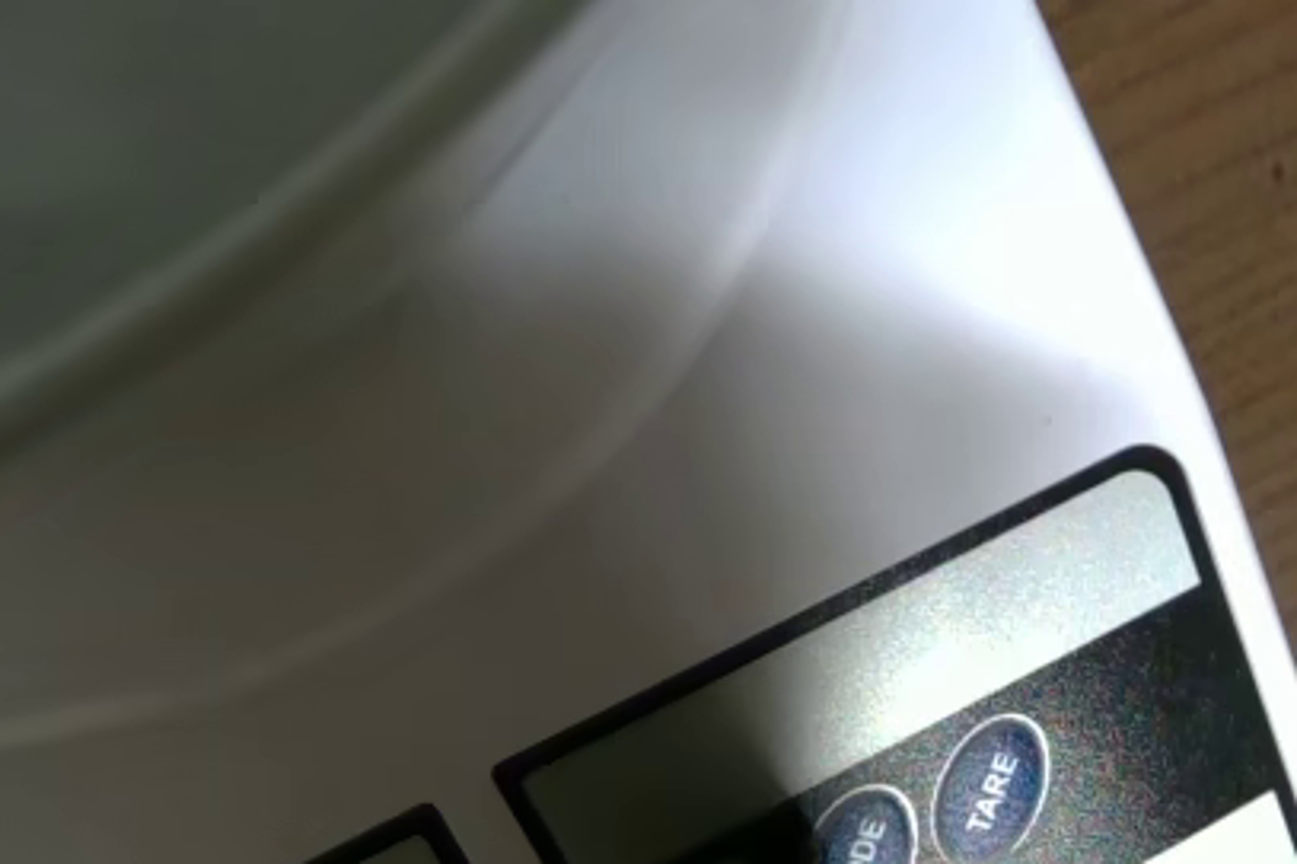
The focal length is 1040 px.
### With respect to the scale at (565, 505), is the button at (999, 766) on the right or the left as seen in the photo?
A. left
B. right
B

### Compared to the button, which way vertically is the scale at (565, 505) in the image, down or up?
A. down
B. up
B

